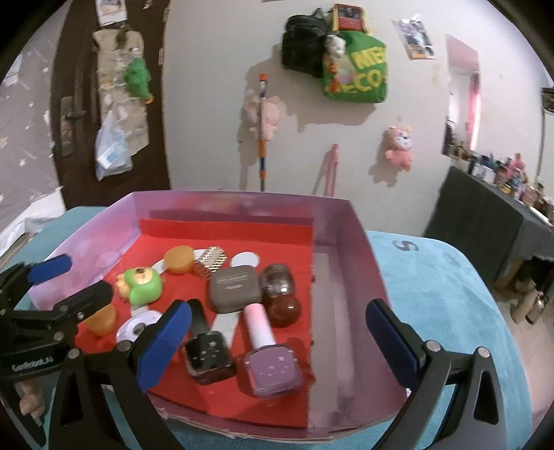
Prompt: What's the brown compact at <233, 286>'s width in centimeters? Answer in a sentence.
Response: The width across the brown compact at <233, 286> works out to 4.6 cm.

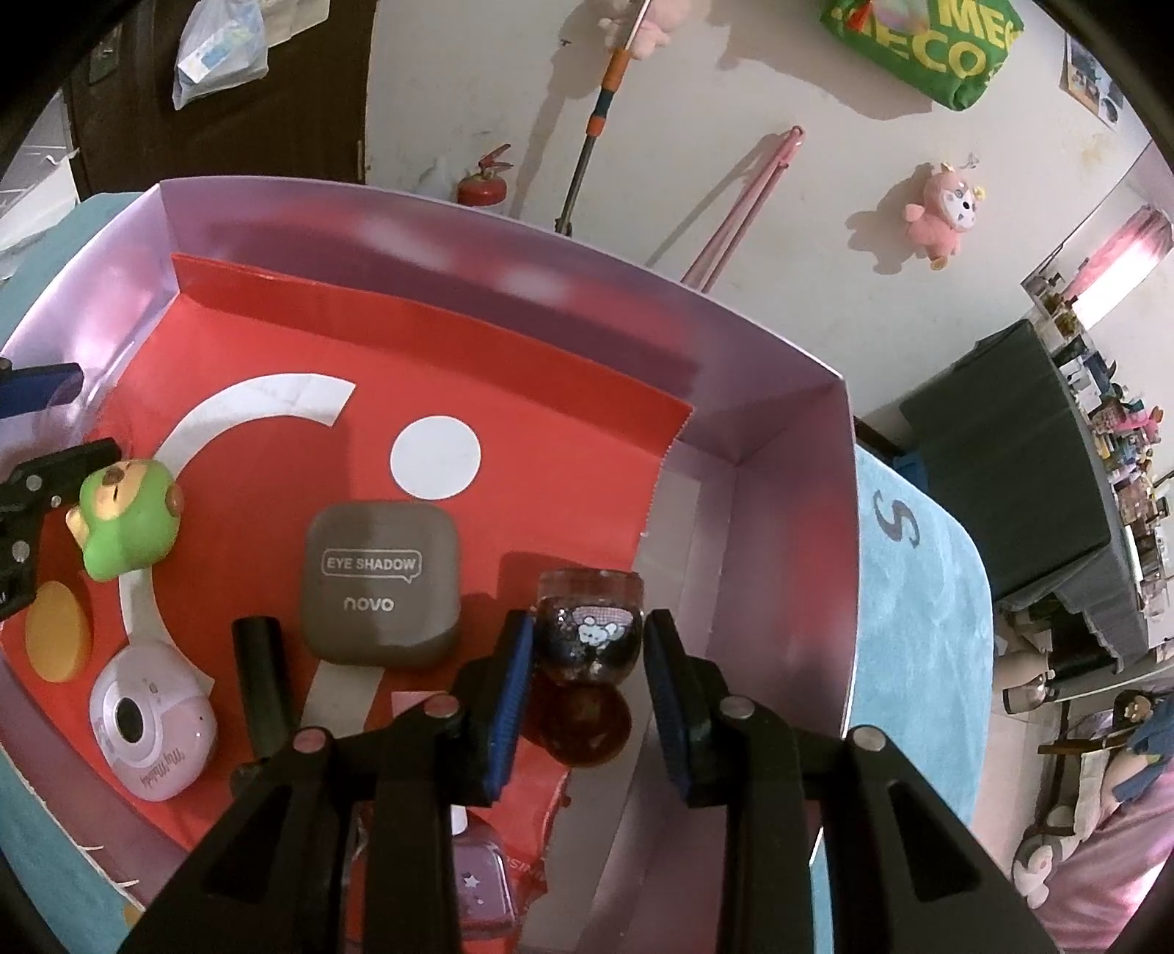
Prompt: What's the dark glittery jar's width in centimeters? Answer in a sentence.
Response: The width across the dark glittery jar works out to 2.6 cm.

